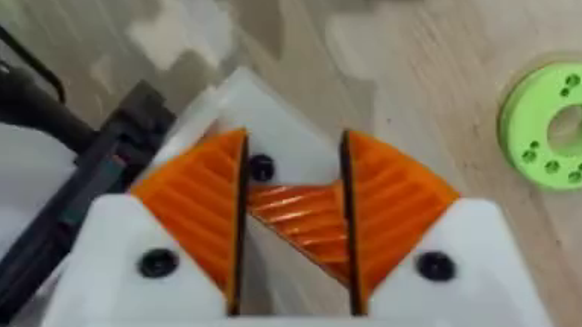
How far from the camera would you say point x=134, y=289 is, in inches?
4.7 in.
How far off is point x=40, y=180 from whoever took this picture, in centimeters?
It's about 17.7 cm away.
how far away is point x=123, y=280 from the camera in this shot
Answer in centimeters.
Maybe 12.1 cm.
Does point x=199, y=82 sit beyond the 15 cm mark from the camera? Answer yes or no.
yes
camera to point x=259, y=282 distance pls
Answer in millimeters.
The camera is 424 mm from point x=259, y=282.
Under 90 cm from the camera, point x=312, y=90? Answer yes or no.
yes
